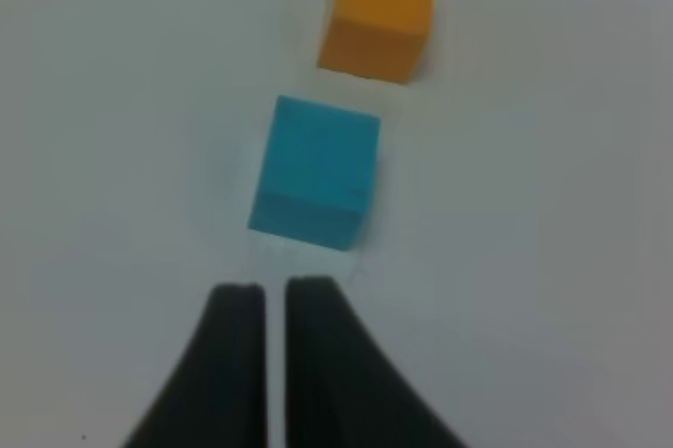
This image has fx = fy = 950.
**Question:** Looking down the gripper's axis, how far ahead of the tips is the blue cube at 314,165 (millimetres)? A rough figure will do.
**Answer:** 212

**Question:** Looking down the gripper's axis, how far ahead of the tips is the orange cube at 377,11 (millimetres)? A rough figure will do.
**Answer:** 269

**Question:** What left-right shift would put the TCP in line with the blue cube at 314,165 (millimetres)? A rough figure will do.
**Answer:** 28 right

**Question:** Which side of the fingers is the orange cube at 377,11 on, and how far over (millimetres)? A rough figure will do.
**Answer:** 57 right

